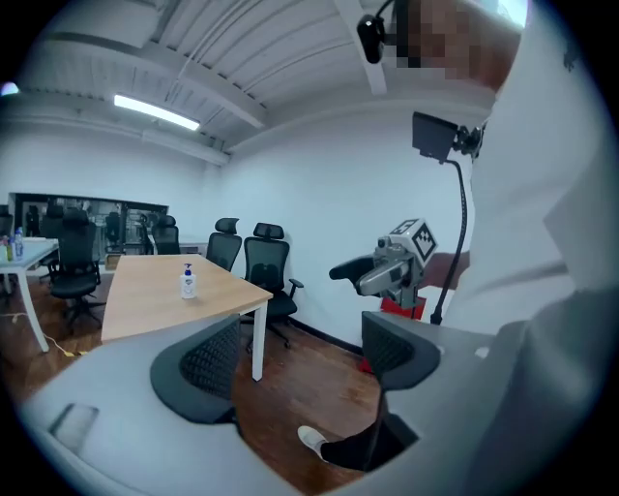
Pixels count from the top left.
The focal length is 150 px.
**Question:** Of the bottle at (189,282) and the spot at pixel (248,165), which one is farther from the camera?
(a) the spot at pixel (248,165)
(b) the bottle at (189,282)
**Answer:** a

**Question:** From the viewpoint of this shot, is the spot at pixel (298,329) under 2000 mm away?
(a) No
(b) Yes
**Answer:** b

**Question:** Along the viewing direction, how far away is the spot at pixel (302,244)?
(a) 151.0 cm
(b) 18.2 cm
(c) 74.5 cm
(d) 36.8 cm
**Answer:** a

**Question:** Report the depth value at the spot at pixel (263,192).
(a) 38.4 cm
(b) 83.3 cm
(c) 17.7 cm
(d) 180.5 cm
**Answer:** d

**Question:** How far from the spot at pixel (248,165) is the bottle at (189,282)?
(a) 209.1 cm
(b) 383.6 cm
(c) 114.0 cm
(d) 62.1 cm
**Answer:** a

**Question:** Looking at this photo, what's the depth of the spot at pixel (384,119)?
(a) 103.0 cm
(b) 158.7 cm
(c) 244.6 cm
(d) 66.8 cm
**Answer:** a

